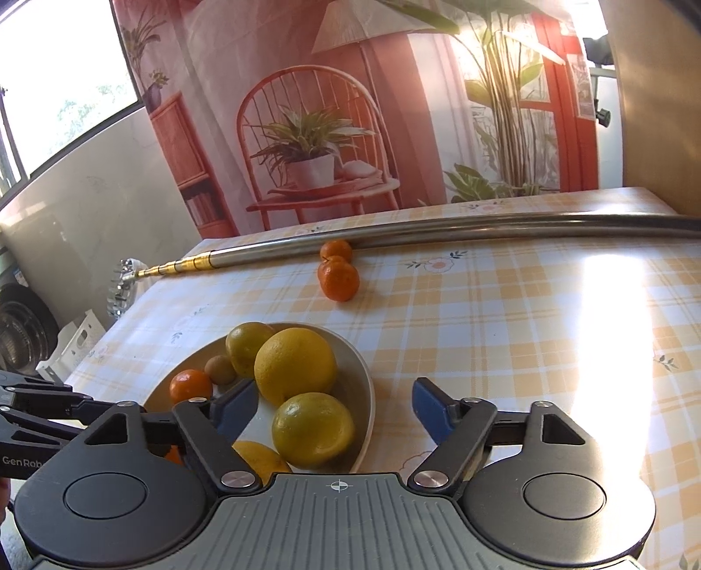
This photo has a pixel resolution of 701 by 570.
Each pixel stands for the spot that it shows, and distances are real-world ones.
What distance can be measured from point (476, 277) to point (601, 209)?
25.8cm

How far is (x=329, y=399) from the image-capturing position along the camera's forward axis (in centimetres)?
17.8

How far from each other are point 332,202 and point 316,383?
0.73 metres

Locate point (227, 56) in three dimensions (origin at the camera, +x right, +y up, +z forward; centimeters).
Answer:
(-28.6, 66.7, 65.2)

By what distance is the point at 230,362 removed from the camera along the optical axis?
0.876ft

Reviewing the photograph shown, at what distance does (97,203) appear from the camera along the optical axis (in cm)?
108.2

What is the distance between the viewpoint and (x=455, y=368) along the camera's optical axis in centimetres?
22.3

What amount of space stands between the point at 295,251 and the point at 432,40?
0.55 metres

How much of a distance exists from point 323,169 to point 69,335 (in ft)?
3.97

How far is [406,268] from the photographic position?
1.149 ft

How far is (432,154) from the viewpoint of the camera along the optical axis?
68.3cm

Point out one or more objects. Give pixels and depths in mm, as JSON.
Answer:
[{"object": "yellow-green citrus", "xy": [312, 429], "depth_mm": 163}]

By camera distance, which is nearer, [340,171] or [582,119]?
[582,119]

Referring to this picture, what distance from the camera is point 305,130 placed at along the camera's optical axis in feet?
2.44

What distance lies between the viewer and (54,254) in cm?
106.5

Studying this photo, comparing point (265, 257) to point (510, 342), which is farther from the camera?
point (265, 257)

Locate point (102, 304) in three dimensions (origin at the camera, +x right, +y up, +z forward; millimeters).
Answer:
(-1065, 17, 1240)

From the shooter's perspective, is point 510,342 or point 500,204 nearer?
point 510,342
